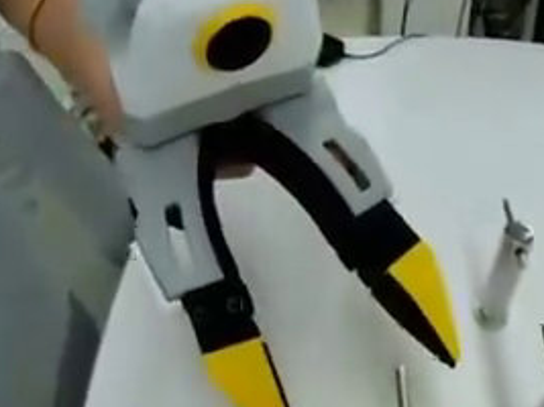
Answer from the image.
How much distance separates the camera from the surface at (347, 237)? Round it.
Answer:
6 inches
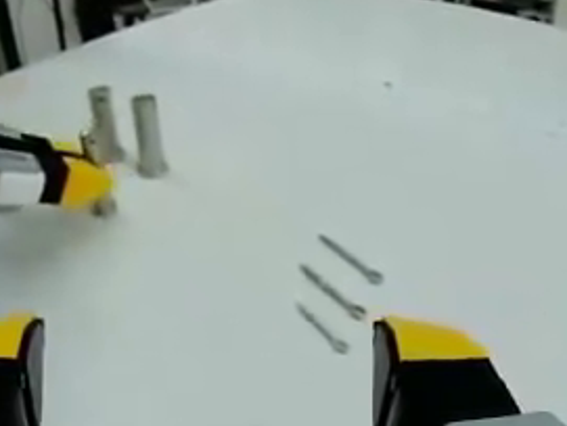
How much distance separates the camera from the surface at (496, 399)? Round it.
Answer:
4 inches
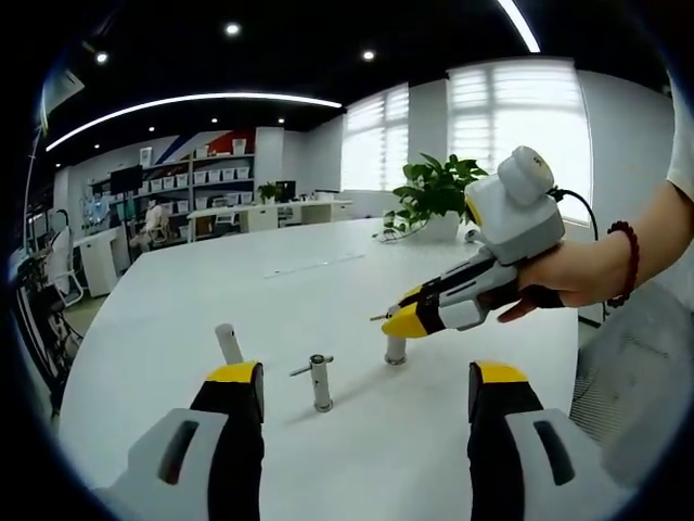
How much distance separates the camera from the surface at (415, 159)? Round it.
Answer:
112 inches
